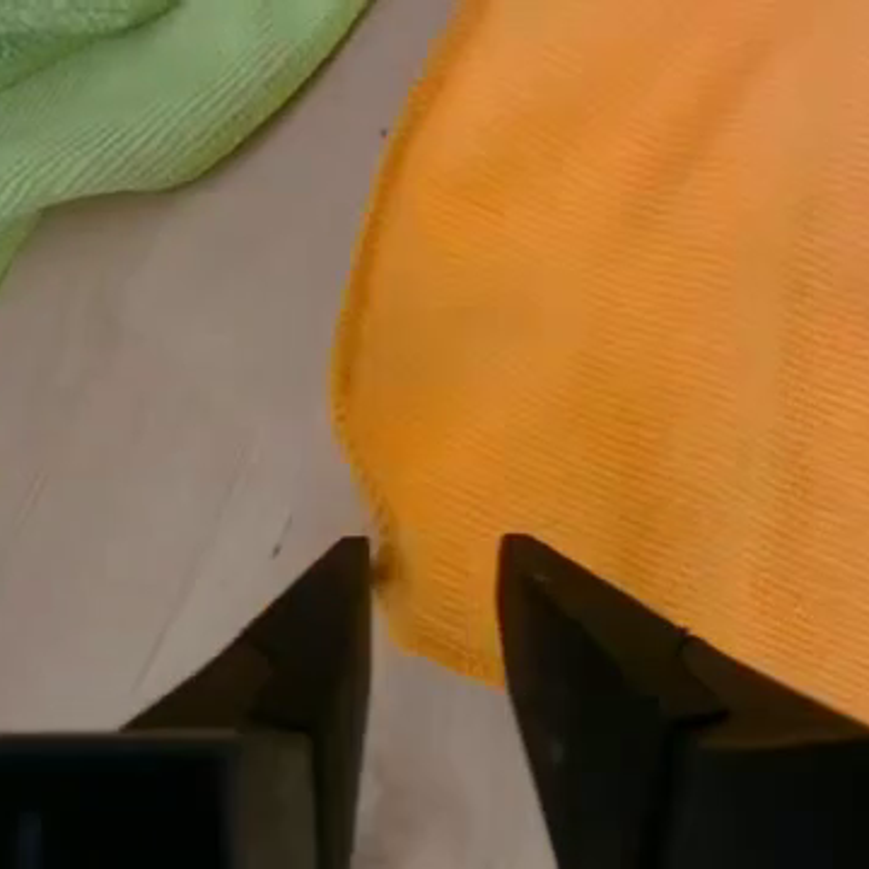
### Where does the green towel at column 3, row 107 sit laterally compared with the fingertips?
92mm to the left

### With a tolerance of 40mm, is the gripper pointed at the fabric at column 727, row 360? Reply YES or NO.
NO

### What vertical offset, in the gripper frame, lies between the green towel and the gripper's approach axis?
67mm up

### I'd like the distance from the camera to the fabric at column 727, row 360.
155mm

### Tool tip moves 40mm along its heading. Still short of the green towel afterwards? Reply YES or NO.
YES

